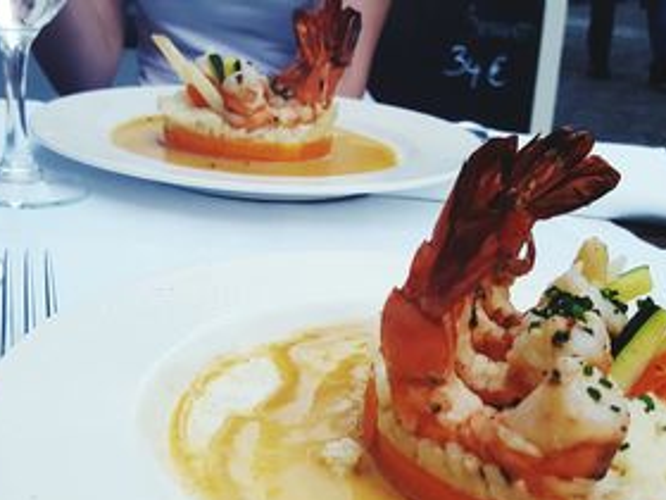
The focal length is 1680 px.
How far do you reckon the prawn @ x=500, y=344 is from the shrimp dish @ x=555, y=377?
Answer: 0.048 m.
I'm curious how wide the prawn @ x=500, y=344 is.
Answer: 0.054 m.
